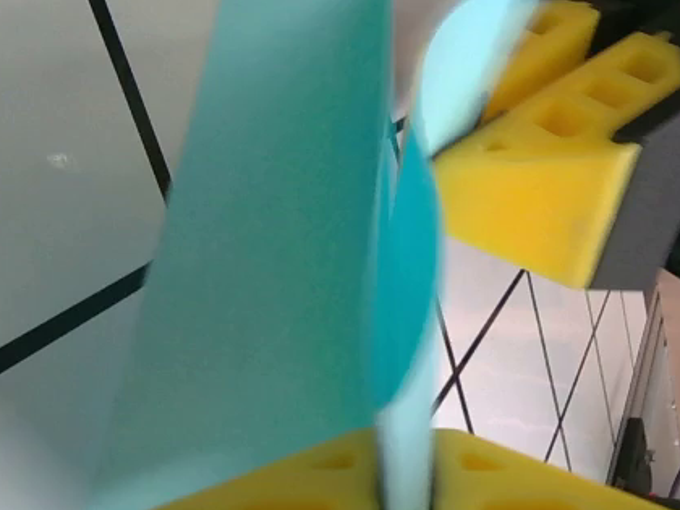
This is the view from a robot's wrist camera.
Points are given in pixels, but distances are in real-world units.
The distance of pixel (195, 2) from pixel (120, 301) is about 7.2 centimeters.
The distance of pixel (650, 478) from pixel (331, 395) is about 50.1 centimeters.
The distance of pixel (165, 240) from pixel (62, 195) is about 2.5 centimeters.
